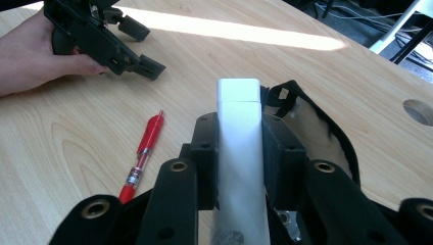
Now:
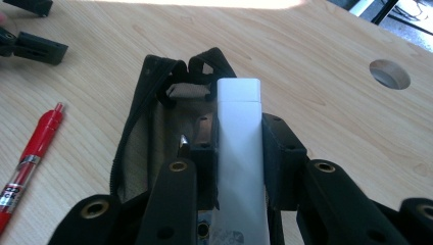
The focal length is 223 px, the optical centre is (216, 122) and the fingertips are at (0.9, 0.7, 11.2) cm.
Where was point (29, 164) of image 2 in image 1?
[144, 155]
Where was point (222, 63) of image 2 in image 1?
[298, 93]
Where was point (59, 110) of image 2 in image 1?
[161, 115]
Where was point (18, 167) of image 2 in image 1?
[138, 157]
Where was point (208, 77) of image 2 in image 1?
[281, 101]
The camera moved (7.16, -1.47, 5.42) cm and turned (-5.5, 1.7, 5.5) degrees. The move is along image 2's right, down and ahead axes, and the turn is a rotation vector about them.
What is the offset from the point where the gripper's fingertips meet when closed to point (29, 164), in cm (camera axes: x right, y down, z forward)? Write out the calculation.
Same point in image 1: (144, 155)
Lens distortion: small
Corrected for the turn = (144, 155) rotated by (5.5, -1.7, -5.5) degrees = (140, 141)
Disparity in x = 140 − 29 = 111 px
Pixels from centre = 140 − 216 = -76 px
Depth = (focal length × move right − pixels from centre × move ahead) ÷ disparity = (223 × 7.16 − (-76) × 5.42) ÷ 111 = (1596.68 − (-411.92)) ÷ 111 = 2008.6 ÷ 111 = 18.1 cm
Right of the camera ≈ -15.3 cm
Down from the camera ≈ 3.5 cm
From the fingertips = (right, down, depth) − fingertips = (-15.3, 3.5, 18.1) − (0.9, 0.7, 11.2) = (-16.2, 2.8, 6.9) cm
If I closed now, would that point be between the fingertips? no
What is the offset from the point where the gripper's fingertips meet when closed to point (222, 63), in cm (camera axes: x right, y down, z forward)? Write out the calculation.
Same point in image 1: (298, 93)
Lens distortion: small
Corrected for the turn = (298, 93) rotated by (5.5, -1.7, -5.5) degrees = (288, 64)
Disparity in x = 288 − 222 = 66 px
Pixels from centre = 288 − 216 = 72 px
Depth = (focal length × move right − pixels from centre × move ahead) ÷ disparity = (223 × 7.16 − 72 × 5.42) ÷ 66 = (1596.68 − 390.24) ÷ 66 = 1206.44 ÷ 66 = 18.3 cm
Right of the camera = (x − centre x) × depth ÷ focal length = (222 − 216) × 18.3 ÷ 223 = 0.5 cm
Down from the camera = (y − centre y) × depth ÷ focal length = (63 − 122) × 18.3 ÷ 223 = -4.8 cm
From the fingertips = (right, down, depth) − fingertips = (0.5, -4.8, 18.3) − (0.9, 0.7, 11.2) = (-0.4, -5.5, 7.1) cm
If I closed now, would that point be between the fingertips? no
